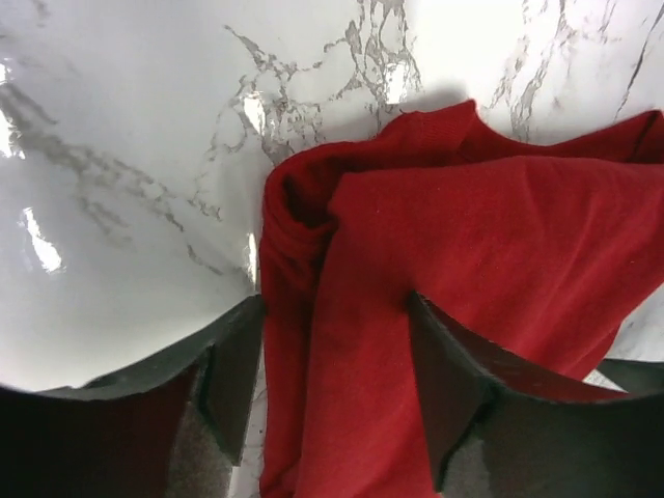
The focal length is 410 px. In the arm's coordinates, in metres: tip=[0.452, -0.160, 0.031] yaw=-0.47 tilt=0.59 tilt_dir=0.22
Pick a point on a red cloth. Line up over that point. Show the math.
Red cloth: at (535, 243)
Going straight down, the gripper lands at: (333, 301)
Error right in the image ≈ 0.075 m
Error up in the image ≈ 0.016 m
Image right, in the arm's axes = (cos(yaw), sin(yaw)) = (cos(-0.47), sin(-0.47)) = (0.892, -0.453)
Image up, in the arm's axes = (-sin(yaw), cos(yaw)) = (0.453, 0.892)
Move = error right * image right + error up * image up = 0.075 * (0.892, -0.453) + 0.016 * (0.453, 0.892) = (0.074, -0.020) m
New position = tip + move = (0.452, -0.160) + (0.074, -0.020) = (0.526, -0.180) m
Distance to move = sqrt(0.074^2 + (-0.020)^2) = 0.077 m
Lined up to begin with (within 0.02 m)? 0.077 >= 0.02, so no
